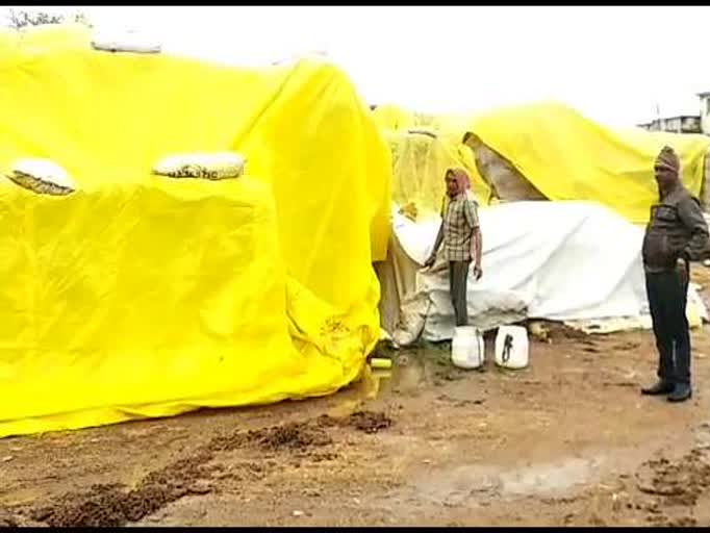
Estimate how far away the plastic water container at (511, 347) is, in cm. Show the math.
Opposite edges: (511, 325), (511, 368)
Real size ≈ 32.5 cm
Apparent size = 368 − 325 = 43 px
Focal length ≈ 940 px
Depth = focal length × real size ÷ apparent size = 940 × 32.5 ÷ 43 = 710.5 cm
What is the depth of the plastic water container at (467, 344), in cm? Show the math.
Opposite edges: (467, 325), (467, 369)
Real size ≈ 32.1 cm
Apparent size = 369 − 325 = 44 px
Depth = focal length × real size ÷ apparent size = 940 × 32.1 ÷ 44 = 685.8 cm
